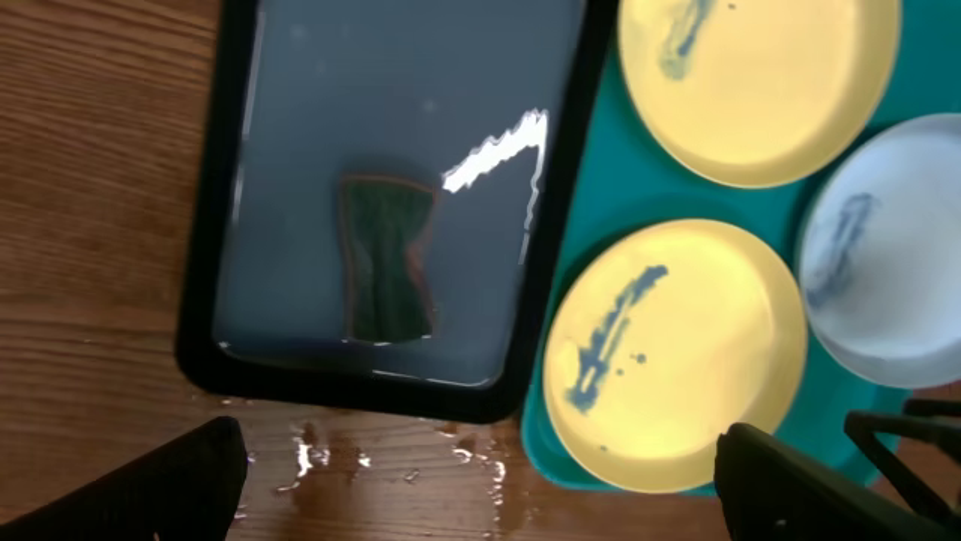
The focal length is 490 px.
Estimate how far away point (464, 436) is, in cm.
32.2
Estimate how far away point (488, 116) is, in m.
0.285
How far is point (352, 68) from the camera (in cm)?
26.7
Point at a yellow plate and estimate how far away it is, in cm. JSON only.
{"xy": [679, 337], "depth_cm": 33.3}
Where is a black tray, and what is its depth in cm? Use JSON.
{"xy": [308, 370], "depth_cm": 29.2}
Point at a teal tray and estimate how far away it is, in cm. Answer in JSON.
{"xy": [635, 193], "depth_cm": 31.2}
